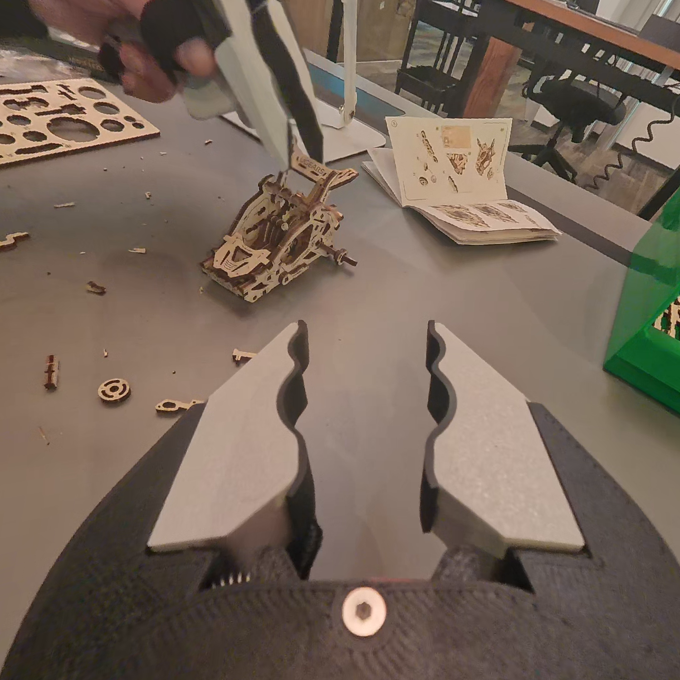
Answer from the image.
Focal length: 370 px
| the model at (280,237) camera depth | 25.8 centimeters |
| the short pin at (51,371) observed depth | 18.5 centimeters |
| distance from the model at (280,237) to the surface at (500,136) | 32.7 centimeters |
| extra depth of the surface at (500,136) over the surface at (452,212) | 6.2 centimeters |
| farther from lens, the surface at (655,415) or the surface at (99,152) | the surface at (99,152) |
